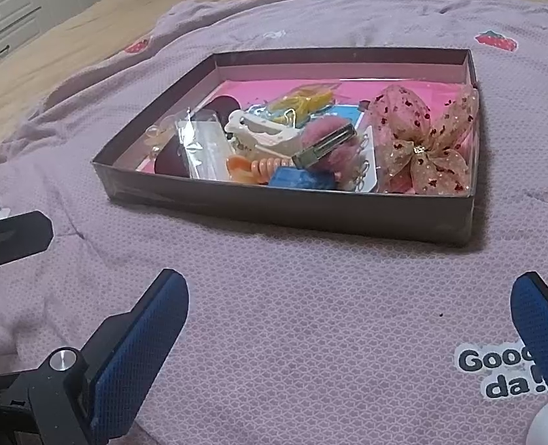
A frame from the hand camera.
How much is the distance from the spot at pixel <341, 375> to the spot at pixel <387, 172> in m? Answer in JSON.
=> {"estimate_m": 0.136}
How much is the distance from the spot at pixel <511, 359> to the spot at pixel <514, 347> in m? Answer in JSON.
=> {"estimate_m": 0.007}
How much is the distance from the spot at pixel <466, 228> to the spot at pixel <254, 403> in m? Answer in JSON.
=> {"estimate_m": 0.155}
